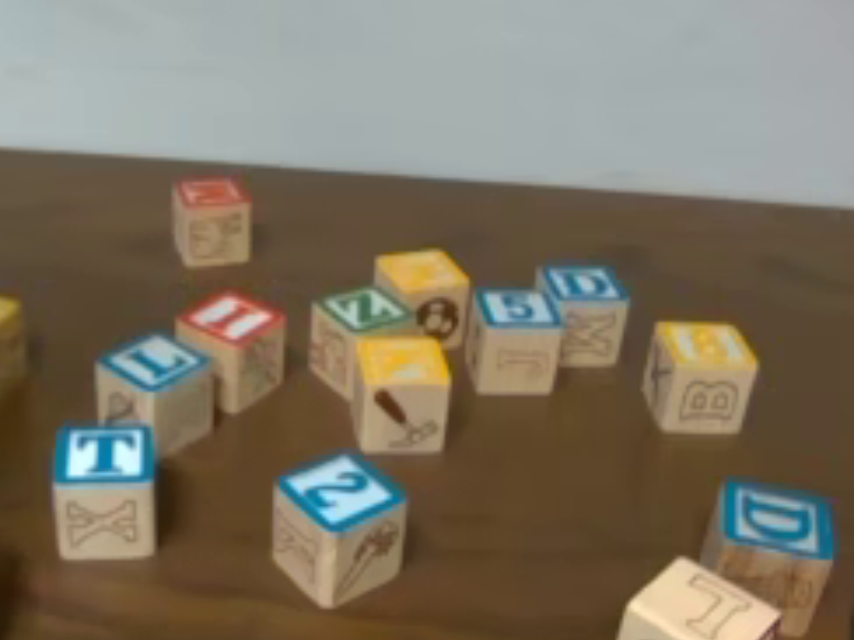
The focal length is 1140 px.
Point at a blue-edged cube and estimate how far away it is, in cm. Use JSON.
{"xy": [106, 456], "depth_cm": 34.8}
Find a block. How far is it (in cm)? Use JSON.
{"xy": [694, 624], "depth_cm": 29.8}
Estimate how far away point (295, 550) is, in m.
0.342
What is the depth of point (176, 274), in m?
0.515
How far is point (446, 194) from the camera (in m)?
0.600
